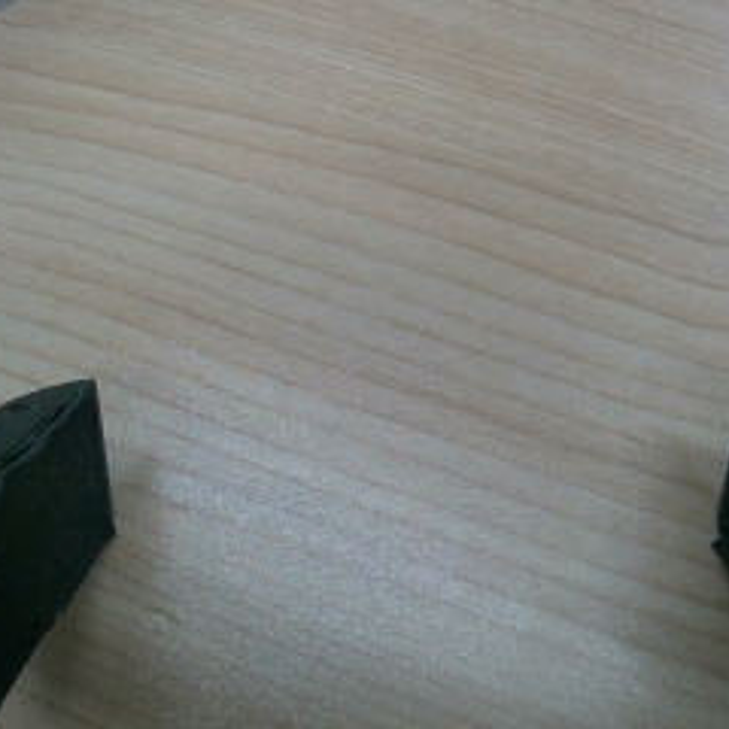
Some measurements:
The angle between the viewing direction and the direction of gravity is 27°.
